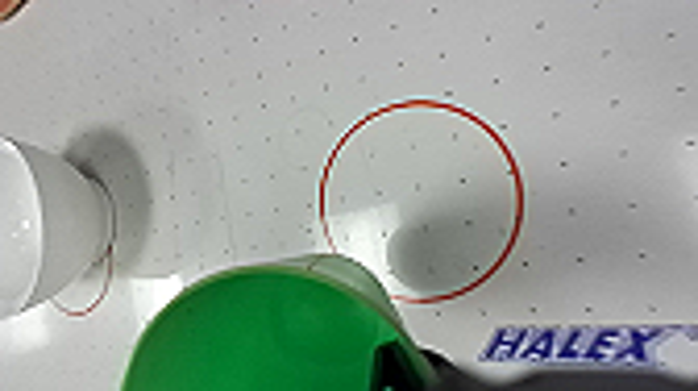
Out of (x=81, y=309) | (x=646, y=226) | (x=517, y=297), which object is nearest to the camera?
(x=646, y=226)

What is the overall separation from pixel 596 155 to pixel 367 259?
0.455ft

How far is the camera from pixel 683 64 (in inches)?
6.87

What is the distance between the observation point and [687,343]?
17.6 centimetres

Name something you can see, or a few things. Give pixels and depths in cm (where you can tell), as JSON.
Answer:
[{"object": "container", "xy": [272, 339], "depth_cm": 16.4}, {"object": "printed red ring", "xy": [417, 197]}]

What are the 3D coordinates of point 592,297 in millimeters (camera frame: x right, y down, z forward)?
(125, 52, 192)

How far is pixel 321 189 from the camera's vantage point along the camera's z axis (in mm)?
255

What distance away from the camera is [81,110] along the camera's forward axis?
362 millimetres

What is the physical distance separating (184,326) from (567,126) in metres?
0.199

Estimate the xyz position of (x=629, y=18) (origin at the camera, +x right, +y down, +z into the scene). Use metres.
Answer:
(0.137, -0.086, 0.183)

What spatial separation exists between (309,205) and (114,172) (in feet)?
0.681

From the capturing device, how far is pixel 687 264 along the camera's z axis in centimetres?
17.5

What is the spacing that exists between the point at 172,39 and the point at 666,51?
1.087 ft

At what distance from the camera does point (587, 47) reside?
0.190 m

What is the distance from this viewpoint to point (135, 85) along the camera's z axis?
0.331 m

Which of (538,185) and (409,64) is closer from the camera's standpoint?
(538,185)

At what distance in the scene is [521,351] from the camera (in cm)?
20.5

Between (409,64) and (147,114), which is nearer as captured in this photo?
(409,64)
